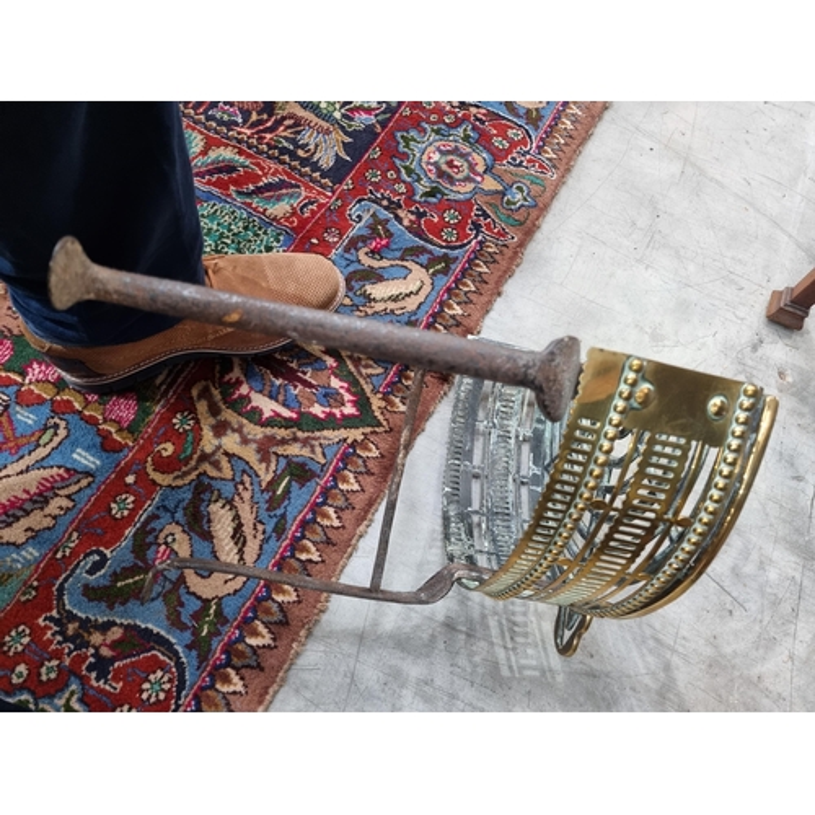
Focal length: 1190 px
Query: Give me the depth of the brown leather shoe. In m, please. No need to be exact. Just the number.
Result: 1.03
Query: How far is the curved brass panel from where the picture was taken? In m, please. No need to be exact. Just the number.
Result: 0.72
